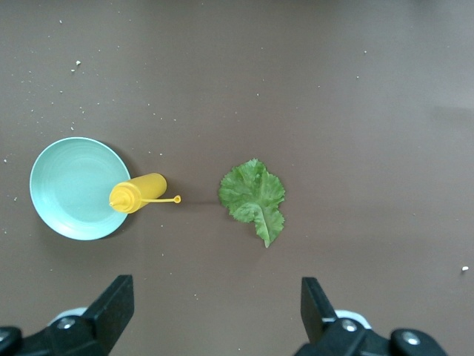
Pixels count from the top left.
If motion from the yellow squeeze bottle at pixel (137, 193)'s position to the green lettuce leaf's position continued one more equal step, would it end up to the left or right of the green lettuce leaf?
right

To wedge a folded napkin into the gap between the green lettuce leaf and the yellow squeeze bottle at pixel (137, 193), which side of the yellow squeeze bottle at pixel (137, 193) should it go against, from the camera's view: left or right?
right

